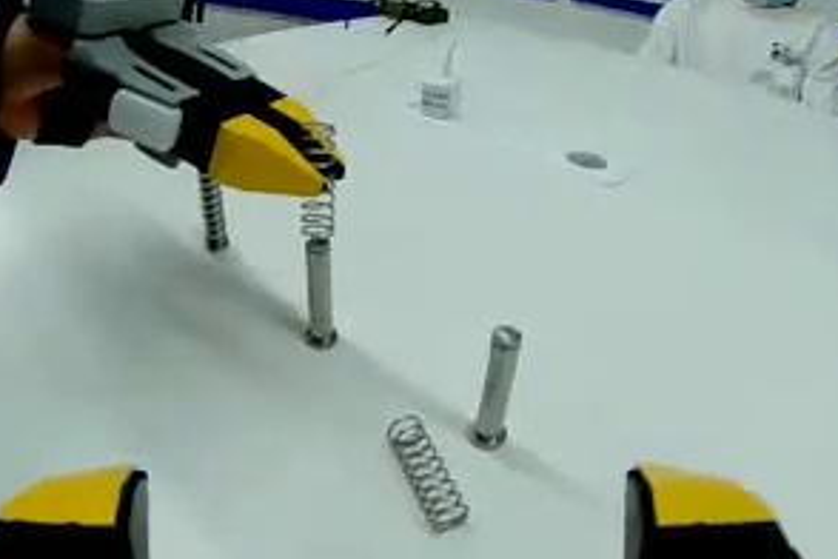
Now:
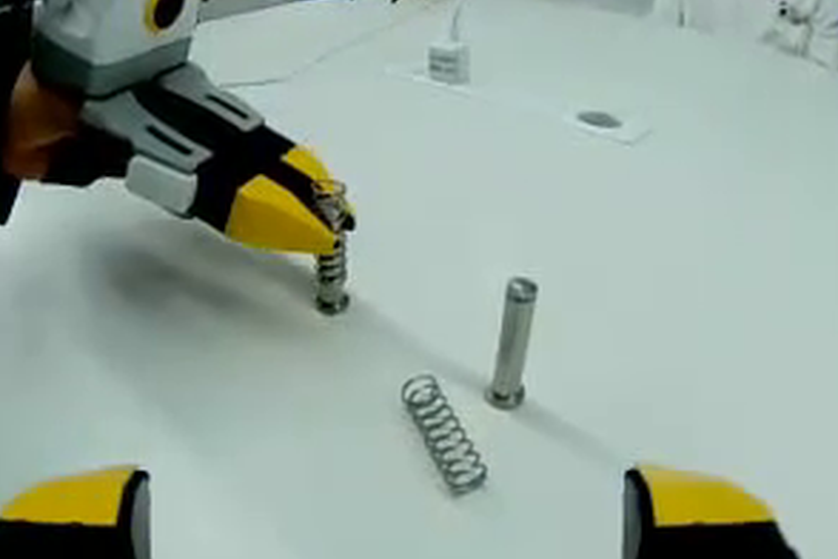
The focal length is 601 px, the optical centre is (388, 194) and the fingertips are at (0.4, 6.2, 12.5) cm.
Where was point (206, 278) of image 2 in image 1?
[195, 303]
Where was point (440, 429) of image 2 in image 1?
[424, 468]
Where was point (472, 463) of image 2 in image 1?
[454, 502]
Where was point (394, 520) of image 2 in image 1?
[377, 555]
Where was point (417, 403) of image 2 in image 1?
[402, 442]
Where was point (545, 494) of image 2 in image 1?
[527, 531]
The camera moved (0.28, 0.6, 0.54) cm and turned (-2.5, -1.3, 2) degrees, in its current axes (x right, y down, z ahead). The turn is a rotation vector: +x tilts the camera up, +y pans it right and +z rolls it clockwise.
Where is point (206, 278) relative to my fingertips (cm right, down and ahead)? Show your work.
Match in image 1: (195, 303)
Lens distortion: too large to triangulate
Depth by eye ≈ 31.4 cm
Right of the camera ≈ -9.9 cm
Down from the camera ≈ 4.5 cm
Offset = (right, down, depth) - fingertips = (-9.9, 4.5, 31.4) - (0.4, 6.2, 12.5) = (-10.3, -1.7, 18.9) cm
Between the fingers? no
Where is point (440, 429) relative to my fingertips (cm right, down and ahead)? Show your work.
Match in image 1: (424, 468)
Lens distortion: too large to triangulate
Depth by eye ≈ 21.1 cm
Right of the camera ≈ 1.9 cm
Down from the camera ≈ 8.7 cm
Offset = (right, down, depth) - fingertips = (1.9, 8.7, 21.1) - (0.4, 6.2, 12.5) = (1.5, 2.5, 8.6) cm
Between the fingers? no
